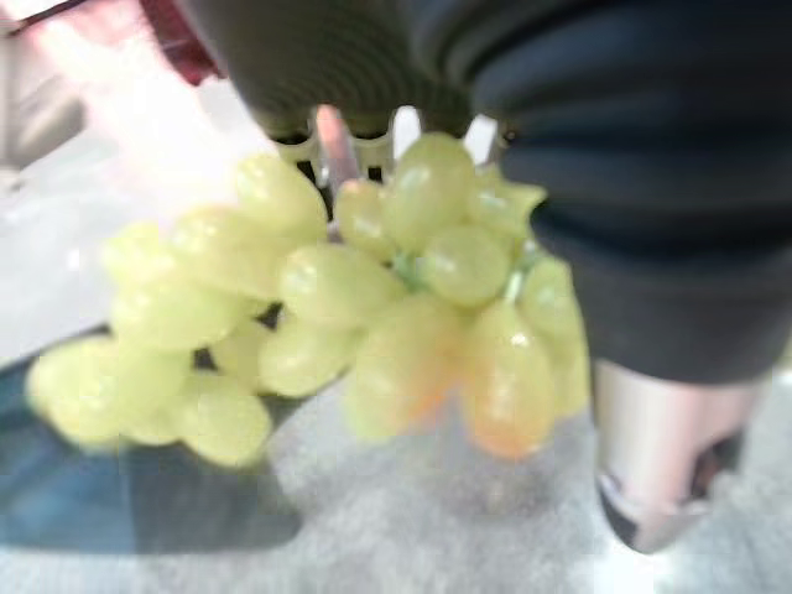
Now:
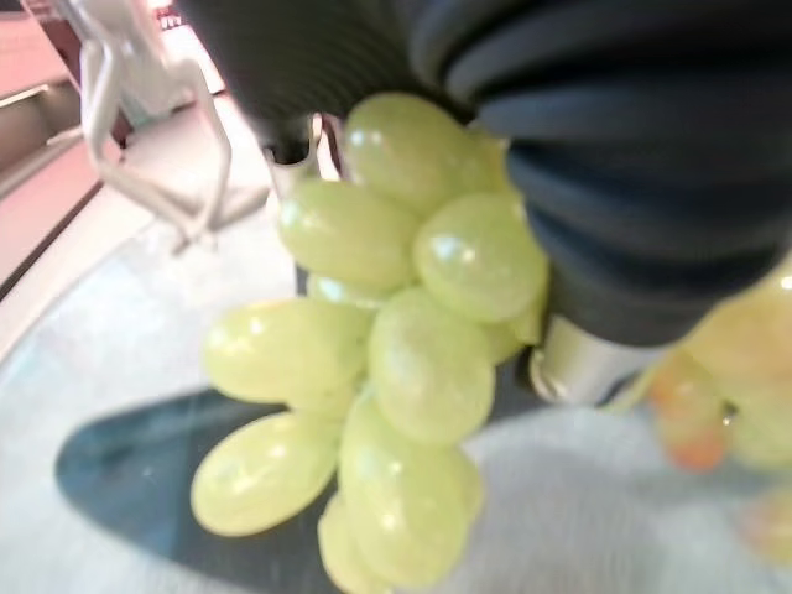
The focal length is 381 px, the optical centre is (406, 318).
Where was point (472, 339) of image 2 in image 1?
moved
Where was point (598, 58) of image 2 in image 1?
on the gripper
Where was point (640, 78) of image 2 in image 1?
on the gripper
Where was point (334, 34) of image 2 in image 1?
on the gripper
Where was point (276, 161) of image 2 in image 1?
on the gripper
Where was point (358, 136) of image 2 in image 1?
moved
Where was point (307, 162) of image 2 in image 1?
on the gripper
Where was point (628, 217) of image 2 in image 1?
on the gripper
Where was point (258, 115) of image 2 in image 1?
on the gripper
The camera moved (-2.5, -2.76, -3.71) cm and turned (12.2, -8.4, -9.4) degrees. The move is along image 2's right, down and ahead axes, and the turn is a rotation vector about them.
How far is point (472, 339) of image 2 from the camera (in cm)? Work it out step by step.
Same point in image 1: it moved, so can't triangulate
Depth ≈ 7.3 cm
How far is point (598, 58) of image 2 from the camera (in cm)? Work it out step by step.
Same point in image 1: it moves with the camera, so can't triangulate
Depth ≈ 4.3 cm
